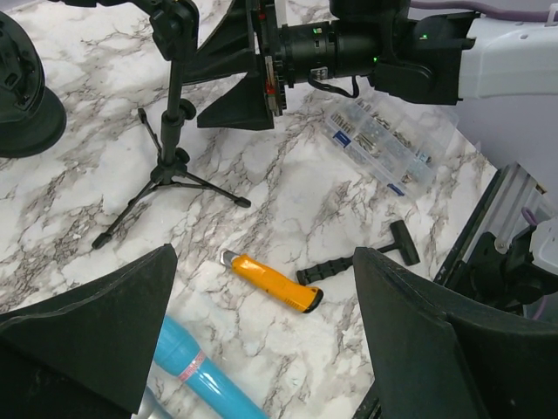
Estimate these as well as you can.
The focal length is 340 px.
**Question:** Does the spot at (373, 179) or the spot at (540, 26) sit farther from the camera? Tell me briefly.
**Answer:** The farther one is the spot at (373, 179).

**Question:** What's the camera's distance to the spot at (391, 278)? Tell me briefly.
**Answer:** Close to 11 cm.

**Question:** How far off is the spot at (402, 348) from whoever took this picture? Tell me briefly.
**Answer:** The depth is 9 cm.

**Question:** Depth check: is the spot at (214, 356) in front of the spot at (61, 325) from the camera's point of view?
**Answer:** nope

